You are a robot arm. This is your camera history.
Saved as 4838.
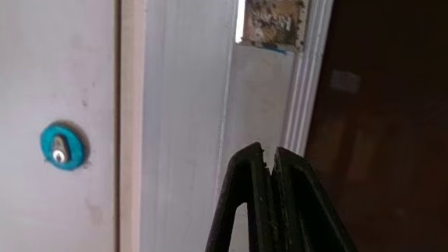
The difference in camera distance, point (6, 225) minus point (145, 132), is 4.7 inches.
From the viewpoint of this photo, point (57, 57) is 18.8 inches away.
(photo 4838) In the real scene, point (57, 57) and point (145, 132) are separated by 4.4 inches, point to point.
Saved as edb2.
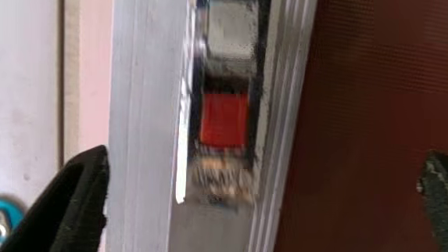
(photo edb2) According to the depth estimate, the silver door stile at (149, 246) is 8.5 inches from the camera.
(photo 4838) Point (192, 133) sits 16.9 inches from the camera.
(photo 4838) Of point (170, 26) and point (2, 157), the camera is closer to point (170, 26).
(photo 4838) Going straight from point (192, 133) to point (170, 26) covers 3.5 inches.
